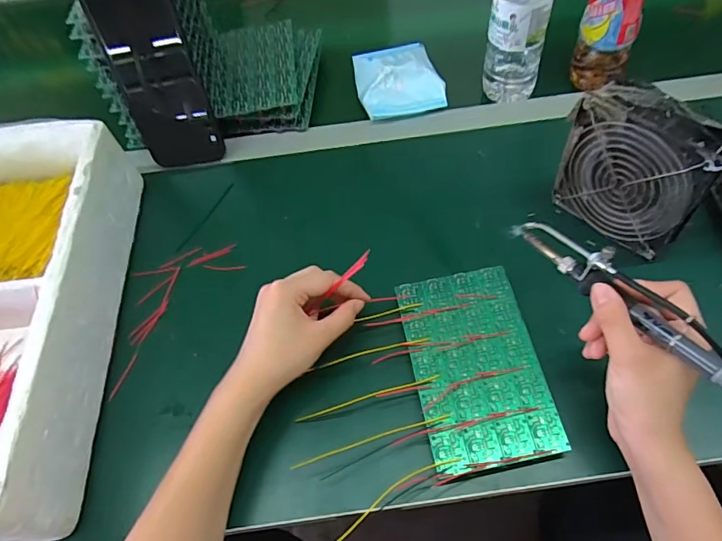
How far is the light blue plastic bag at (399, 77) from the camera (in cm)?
56.2
